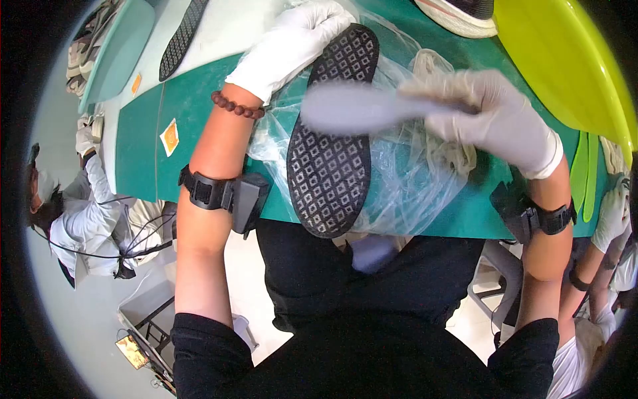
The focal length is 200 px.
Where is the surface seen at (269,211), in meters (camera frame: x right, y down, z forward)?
(-0.079, 0.018, 0.237)

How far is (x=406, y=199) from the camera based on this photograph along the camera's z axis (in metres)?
0.21

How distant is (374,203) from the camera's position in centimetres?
21.8

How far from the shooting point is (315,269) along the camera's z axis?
0.43 metres

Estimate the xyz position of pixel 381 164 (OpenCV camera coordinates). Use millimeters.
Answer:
(48, -35, 208)

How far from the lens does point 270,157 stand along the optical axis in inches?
8.78

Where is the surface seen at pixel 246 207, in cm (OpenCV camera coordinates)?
(-9.4, 1.1, 20.1)

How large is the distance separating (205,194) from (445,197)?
261 millimetres

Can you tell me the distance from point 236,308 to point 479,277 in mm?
1742

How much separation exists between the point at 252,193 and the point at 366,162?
0.395 ft

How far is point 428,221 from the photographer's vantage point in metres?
0.21

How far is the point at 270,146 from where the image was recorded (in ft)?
0.73

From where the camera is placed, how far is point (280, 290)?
1.397ft

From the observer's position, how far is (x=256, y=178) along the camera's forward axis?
20.5 cm

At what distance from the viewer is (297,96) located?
20.5 cm
